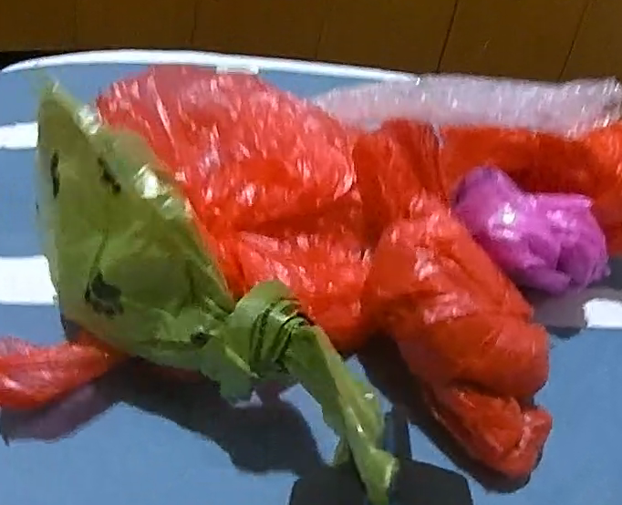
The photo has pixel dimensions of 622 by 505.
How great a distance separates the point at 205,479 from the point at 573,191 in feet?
0.661

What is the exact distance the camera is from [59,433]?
0.174m

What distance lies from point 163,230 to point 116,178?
0.065ft

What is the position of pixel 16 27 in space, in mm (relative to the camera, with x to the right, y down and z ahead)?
(-933, -705, 1479)

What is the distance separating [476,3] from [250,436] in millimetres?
1622

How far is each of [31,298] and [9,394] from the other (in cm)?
7.0

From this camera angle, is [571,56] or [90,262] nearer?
[90,262]

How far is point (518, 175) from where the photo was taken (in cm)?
25.9

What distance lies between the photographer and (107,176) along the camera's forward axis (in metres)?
0.144

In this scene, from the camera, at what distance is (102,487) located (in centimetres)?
16.1

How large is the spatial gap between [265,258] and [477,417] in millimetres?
92

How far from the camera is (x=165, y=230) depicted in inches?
5.65

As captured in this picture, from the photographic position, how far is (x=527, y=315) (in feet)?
0.636

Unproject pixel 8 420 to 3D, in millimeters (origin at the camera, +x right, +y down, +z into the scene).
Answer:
(-110, 57, 173)

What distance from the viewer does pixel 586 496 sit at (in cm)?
17.3

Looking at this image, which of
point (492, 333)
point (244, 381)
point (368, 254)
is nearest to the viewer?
point (244, 381)

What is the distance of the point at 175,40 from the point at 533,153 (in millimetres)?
1526

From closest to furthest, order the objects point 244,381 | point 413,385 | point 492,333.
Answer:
1. point 244,381
2. point 492,333
3. point 413,385

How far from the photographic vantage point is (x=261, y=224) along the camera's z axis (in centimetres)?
20.9

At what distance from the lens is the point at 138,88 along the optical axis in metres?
0.217

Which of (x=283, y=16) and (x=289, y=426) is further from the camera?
(x=283, y=16)

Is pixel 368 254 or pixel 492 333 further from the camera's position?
pixel 368 254

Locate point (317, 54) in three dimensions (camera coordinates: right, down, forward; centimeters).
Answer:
(1.0, -59.6, 161.4)
